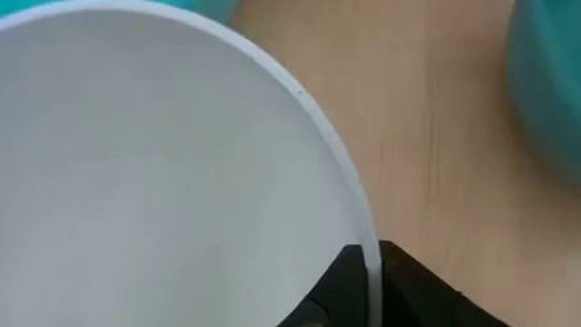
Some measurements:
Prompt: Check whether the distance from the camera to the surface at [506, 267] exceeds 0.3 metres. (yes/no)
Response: no

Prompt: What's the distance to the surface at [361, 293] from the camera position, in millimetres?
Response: 75 millimetres

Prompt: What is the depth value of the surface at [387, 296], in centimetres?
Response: 7.7 centimetres

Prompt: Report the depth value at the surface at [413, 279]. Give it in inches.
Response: 3.2 inches

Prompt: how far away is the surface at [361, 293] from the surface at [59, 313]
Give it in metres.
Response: 0.107 metres

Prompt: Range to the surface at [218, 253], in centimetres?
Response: 13.3 centimetres

